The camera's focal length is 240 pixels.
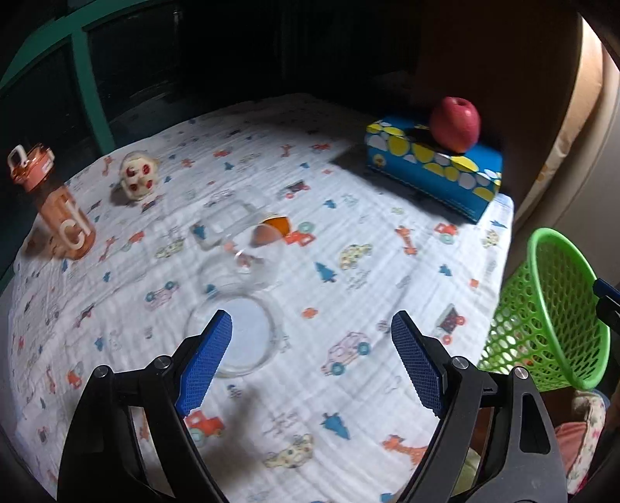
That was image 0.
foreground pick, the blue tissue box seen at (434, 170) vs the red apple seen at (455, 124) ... The red apple.
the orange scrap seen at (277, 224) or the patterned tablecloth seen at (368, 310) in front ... The patterned tablecloth.
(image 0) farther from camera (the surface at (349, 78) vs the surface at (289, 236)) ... The surface at (349, 78).
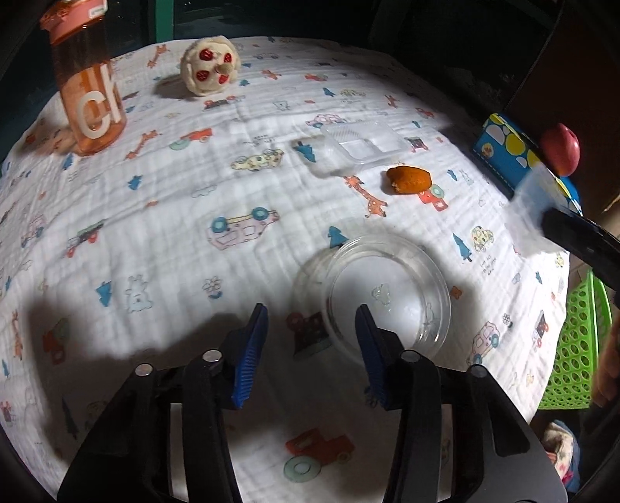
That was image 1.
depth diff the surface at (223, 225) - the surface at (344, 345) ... 0.024 meters.
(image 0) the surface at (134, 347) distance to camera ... 0.198 meters.
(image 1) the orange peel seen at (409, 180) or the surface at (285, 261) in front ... The surface at (285, 261).
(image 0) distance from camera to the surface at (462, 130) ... 0.249 meters.
